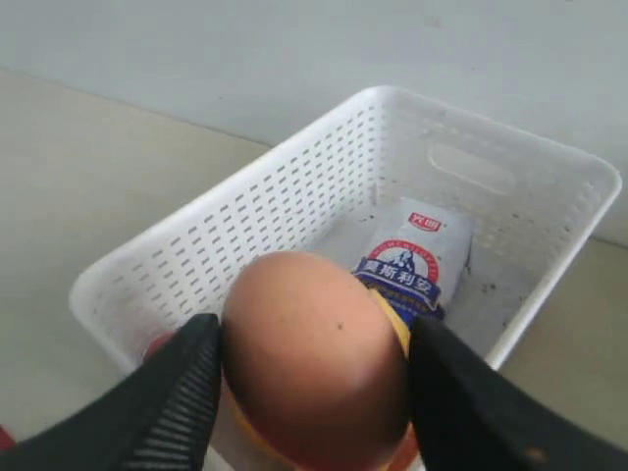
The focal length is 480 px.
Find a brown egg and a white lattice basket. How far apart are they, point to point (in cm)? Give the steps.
Brown egg: pixel (315, 363), depth ≈ 9.8 cm
White lattice basket: pixel (537, 195), depth ≈ 25.7 cm
Difference across the image ≈ 12.5 cm
Depth difference = 25.7 - 9.8 = 15.9 cm
Straight-line distance = sqrt(difference across the image^2 + depth difference^2) = sqrt(12.5^2 + 15.9^2) = 20.2 cm
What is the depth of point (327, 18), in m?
0.303
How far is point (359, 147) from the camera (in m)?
0.303
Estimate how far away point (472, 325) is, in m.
0.268
